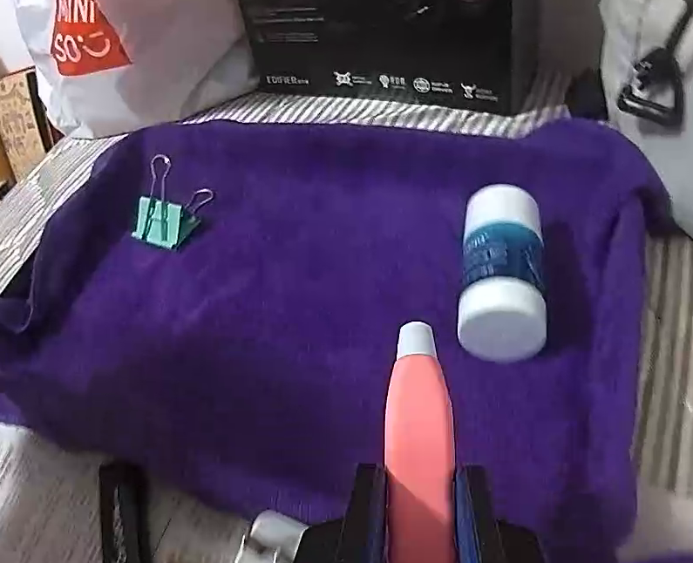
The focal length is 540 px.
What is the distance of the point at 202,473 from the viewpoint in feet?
0.580

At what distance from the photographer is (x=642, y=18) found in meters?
0.209

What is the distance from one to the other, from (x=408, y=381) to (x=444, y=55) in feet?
0.932

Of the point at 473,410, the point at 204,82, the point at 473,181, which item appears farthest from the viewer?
the point at 204,82

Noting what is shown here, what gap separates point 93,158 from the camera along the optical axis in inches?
17.35

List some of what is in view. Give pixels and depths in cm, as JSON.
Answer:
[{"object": "bottle", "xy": [501, 272], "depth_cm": 20.6}, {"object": "clip", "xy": [164, 220], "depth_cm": 31.1}, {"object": "black tube", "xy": [121, 526], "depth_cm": 19.4}, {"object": "towel", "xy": [280, 293], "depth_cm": 27.0}]

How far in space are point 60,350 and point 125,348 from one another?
0.164ft

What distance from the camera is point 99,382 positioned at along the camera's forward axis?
0.839ft

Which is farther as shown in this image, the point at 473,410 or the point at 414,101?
the point at 414,101

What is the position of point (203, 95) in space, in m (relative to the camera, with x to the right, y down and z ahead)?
(-0.124, -0.159, 0.428)

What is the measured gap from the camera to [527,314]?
0.635 feet

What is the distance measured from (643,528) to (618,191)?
154mm

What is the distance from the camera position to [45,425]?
0.738 feet

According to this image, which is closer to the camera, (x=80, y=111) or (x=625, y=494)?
(x=625, y=494)

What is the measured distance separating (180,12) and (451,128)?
0.739 ft

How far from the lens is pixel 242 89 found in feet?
1.436

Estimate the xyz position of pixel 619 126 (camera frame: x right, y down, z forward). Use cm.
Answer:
(13.9, -8.5, 24.8)

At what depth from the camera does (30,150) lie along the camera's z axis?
0.759m
